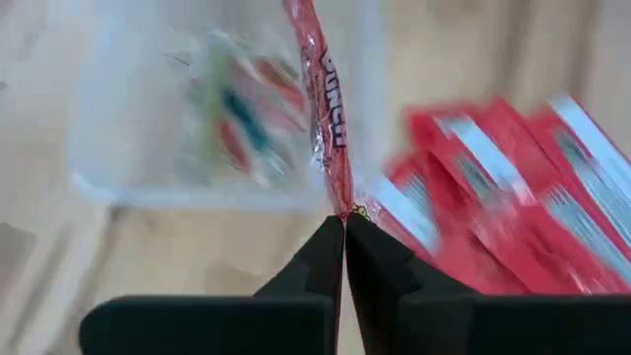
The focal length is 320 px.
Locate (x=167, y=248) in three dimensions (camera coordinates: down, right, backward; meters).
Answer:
(0.049, -0.104, -0.226)

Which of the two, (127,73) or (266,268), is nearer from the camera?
(266,268)

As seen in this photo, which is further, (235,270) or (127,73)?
(127,73)

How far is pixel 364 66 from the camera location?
0.244 m

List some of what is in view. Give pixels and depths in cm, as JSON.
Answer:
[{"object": "tub", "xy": [212, 109], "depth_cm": 24.4}]

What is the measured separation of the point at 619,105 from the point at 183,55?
12.80 inches

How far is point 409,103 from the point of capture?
0.771 feet

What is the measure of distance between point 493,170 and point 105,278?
27.5cm

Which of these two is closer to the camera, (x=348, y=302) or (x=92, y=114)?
(x=348, y=302)

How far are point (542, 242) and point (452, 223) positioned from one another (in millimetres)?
52

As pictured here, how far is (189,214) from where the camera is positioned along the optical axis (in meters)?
0.230

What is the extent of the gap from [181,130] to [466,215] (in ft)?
0.695

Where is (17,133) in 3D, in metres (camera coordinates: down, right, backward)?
(-0.037, -0.241, -0.258)

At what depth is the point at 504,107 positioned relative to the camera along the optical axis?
222 mm

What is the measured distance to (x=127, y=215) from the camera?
0.234 m

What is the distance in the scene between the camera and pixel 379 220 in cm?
21.7

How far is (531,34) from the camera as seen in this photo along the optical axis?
23.9cm

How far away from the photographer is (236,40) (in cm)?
25.9
